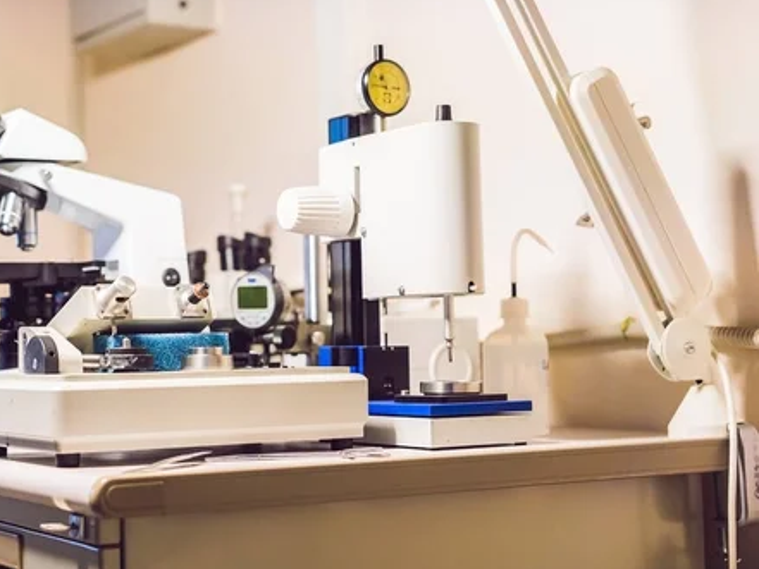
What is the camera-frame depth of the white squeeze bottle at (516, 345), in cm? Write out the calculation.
Edges: (536, 232), (534, 434)
Physical size across the view ≈ 24.9 cm
Apparent size = √((536 - 534)² + (434 - 232)²) = 202 px
Focal length ≈ 1250 px
Depth = focal length × physical size / apparent size = 1250 × 24.9 / 202 = 154.1 cm
